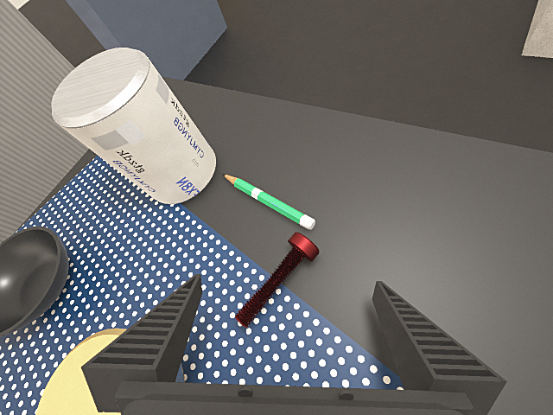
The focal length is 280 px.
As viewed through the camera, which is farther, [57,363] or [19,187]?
[19,187]

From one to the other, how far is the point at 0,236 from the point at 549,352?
2.470ft

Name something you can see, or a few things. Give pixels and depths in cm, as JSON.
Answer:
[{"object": "pencil", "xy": [272, 202], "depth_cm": 22.7}, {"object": "bolt", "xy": [284, 268], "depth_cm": 19.2}, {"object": "bowl", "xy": [29, 276], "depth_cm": 26.1}, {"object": "can", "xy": [135, 124], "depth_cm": 18.1}]

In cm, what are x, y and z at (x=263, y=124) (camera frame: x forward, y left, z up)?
(28.2, 1.4, 8.4)

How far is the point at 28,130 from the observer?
49.8 centimetres

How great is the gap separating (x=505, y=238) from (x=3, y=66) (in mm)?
688

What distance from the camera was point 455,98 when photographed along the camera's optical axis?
114.3 centimetres

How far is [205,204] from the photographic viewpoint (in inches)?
9.99

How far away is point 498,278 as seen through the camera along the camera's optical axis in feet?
0.560

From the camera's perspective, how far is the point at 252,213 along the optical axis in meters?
0.237

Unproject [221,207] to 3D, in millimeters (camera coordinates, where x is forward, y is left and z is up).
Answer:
(248, 49, 0)

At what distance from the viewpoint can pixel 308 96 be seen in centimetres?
136.6

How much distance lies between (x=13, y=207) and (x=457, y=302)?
69.5cm

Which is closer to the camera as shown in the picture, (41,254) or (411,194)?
(411,194)

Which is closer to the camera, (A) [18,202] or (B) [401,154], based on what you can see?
(B) [401,154]

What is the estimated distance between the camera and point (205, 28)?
1701 millimetres

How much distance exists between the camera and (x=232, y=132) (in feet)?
0.944

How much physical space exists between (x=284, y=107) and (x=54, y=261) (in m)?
0.268
